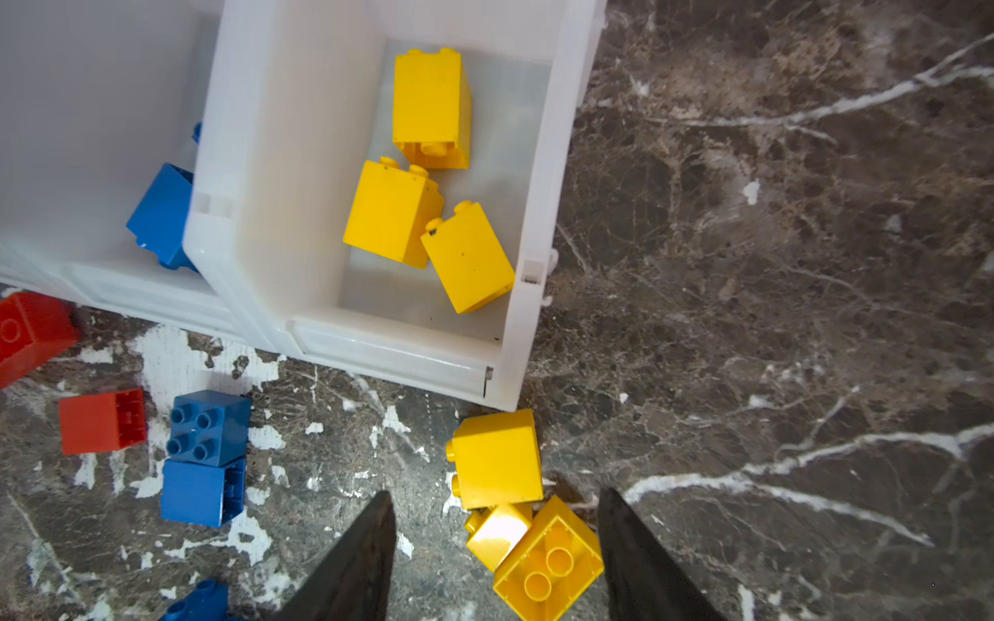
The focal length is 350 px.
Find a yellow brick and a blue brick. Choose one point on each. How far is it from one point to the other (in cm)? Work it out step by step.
Yellow brick: pixel (398, 199), depth ≈ 16.3 cm
Blue brick: pixel (208, 434), depth ≈ 19.2 cm
Offset in the image plane ≈ 15.9 cm
Depth offset = 19.2 - 16.3 = 2.9 cm
Straight-line distance = √(offset in the image plane² + depth offset²) = √(15.9² + 2.9²) = 16.2 cm
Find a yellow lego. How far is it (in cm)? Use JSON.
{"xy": [433, 100], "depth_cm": 16.1}
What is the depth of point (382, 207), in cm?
16.4
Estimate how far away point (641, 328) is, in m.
0.18
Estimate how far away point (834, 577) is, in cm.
17.4
